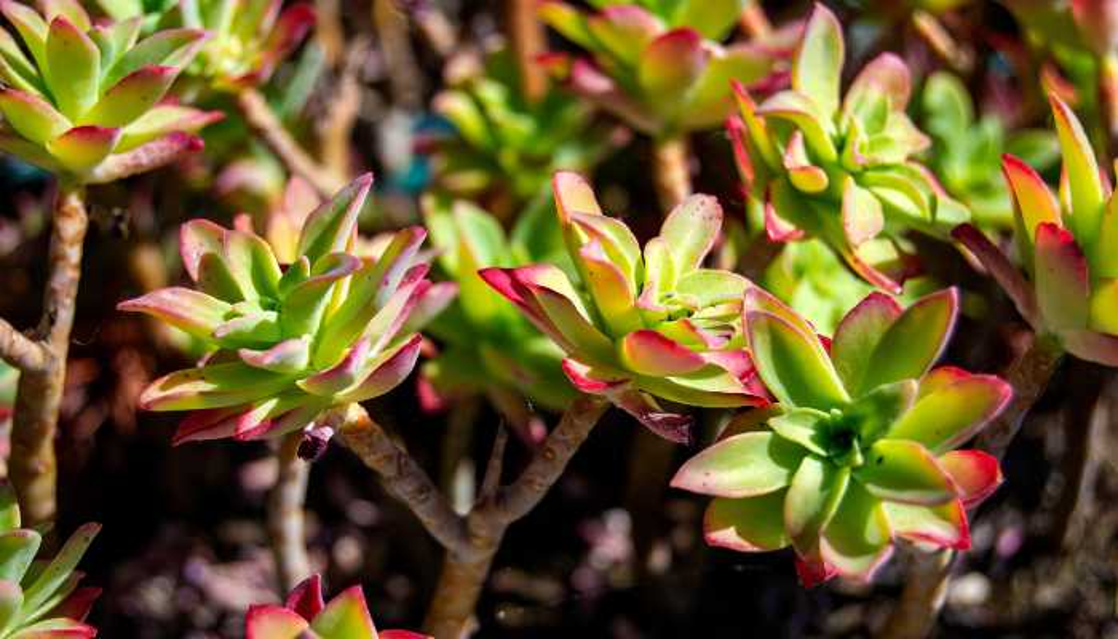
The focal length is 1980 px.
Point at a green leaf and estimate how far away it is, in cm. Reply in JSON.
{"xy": [1078, 174], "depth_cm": 55.0}
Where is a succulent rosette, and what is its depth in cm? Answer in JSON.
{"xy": [852, 438], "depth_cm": 52.9}
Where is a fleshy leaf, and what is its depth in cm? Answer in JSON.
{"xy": [741, 467], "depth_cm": 52.1}
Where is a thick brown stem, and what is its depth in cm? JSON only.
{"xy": [53, 373], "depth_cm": 58.1}
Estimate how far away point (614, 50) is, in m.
0.697
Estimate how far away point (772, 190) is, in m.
0.598
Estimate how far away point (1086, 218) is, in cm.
55.2
